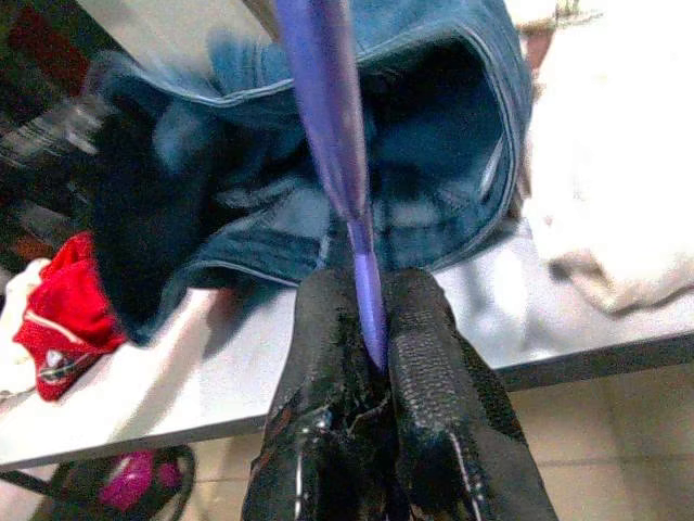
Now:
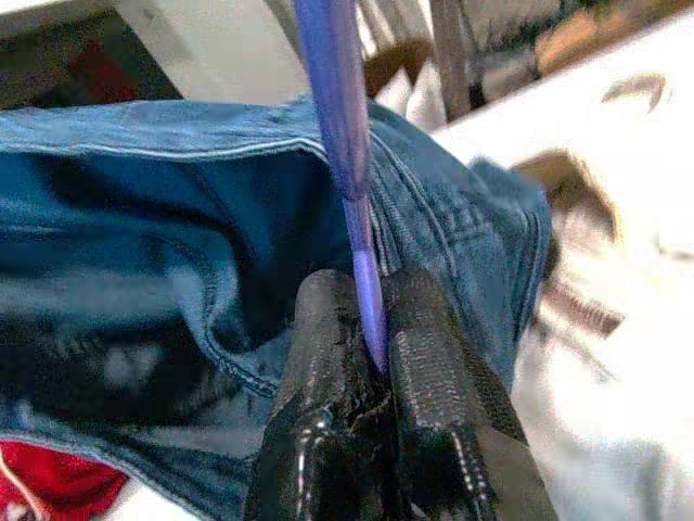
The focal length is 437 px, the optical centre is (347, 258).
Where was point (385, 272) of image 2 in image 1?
moved
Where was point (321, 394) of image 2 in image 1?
on the gripper
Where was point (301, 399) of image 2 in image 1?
on the gripper
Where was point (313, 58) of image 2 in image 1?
on the gripper
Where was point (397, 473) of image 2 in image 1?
on the gripper
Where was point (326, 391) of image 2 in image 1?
on the gripper
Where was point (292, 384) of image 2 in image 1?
on the gripper
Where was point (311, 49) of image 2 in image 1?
on the gripper
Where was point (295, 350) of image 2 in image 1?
on the gripper
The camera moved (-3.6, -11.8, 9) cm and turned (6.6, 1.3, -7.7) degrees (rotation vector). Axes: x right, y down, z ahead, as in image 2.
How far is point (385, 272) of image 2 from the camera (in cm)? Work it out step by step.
In image 1: it moved, so can't triangulate
Depth ≈ 10.0 cm
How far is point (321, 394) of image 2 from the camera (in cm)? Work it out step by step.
In image 1: it moves with the camera, so can't triangulate
Depth ≈ 5.9 cm
